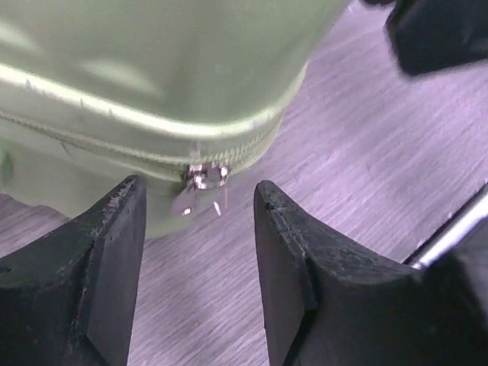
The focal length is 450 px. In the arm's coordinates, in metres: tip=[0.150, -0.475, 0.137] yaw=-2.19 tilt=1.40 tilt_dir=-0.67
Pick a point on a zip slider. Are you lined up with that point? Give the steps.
Zip slider: at (204, 175)
Going straight down, the gripper lands at: (198, 191)
Error right in the image ~ -0.002 m
Error up in the image ~ -0.003 m
Image right, in the arm's axes = (cos(yaw), sin(yaw)) = (cos(-2.19), sin(-2.19)) = (-0.580, -0.814)
Image up, in the arm's axes = (-sin(yaw), cos(yaw)) = (0.814, -0.580)
Move = error right * image right + error up * image up = -0.002 * (-0.580, -0.814) + (-0.003) * (0.814, -0.580) = (-0.001, 0.003) m
Target = tip + move = (0.150, -0.475) + (-0.001, 0.003) = (0.149, -0.472) m
Length of the move = sqrt((-0.001)**2 + 0.003**2) = 0.003 m
Lined up (within 0.02 m)? 0.003 < 0.02, so yes
